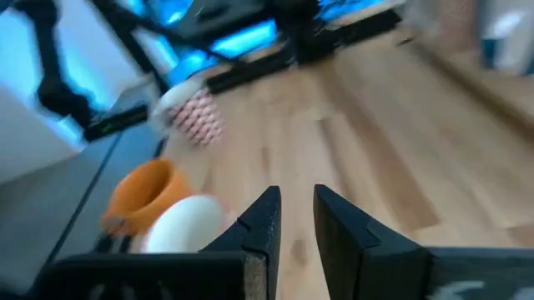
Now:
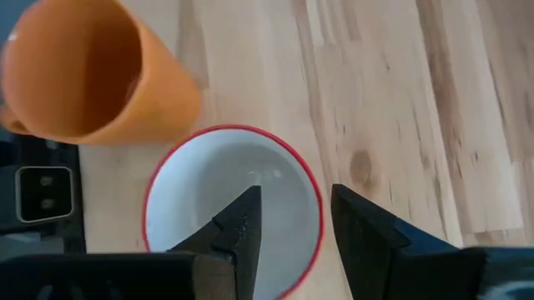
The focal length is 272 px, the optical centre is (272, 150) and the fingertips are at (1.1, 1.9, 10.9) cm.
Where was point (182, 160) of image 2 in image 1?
[175, 216]
